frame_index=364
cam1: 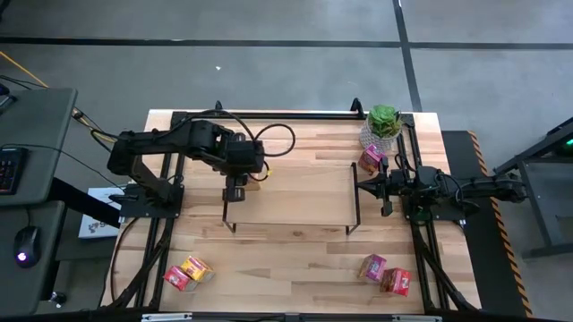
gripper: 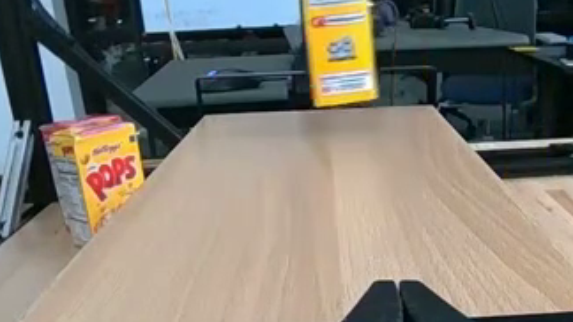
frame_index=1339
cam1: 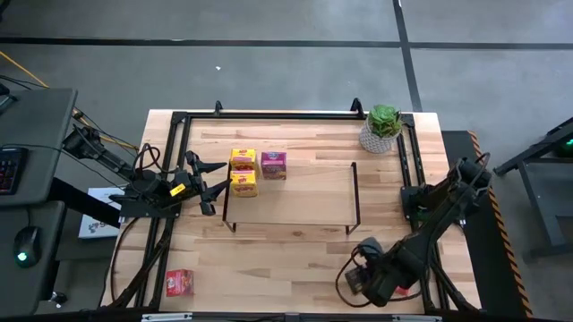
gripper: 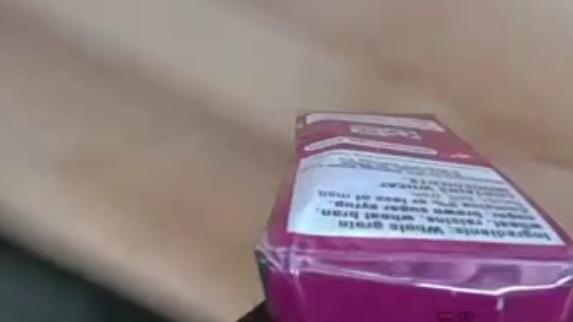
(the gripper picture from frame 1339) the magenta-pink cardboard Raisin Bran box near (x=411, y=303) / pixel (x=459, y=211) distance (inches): 0.8
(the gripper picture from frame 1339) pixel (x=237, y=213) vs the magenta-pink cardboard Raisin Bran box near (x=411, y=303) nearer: magenta-pink cardboard Raisin Bran box near (x=411, y=303)
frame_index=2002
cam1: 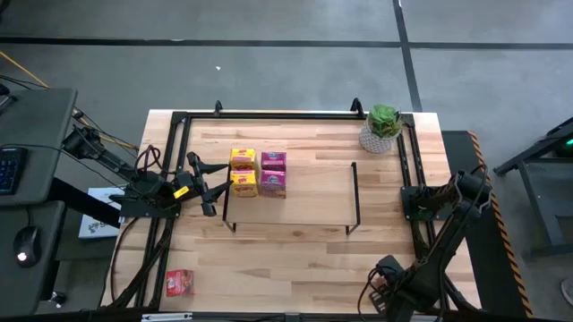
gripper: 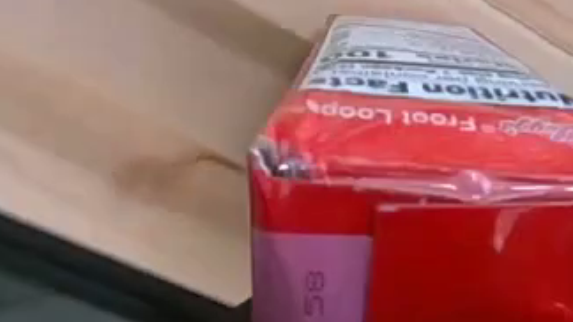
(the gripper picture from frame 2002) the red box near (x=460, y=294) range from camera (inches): 2.2
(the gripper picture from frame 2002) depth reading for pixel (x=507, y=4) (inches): 6.5
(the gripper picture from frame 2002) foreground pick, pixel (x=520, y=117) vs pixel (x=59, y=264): pixel (x=520, y=117)
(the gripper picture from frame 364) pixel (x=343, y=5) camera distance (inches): 14.8
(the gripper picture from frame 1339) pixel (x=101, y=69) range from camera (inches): 9.6
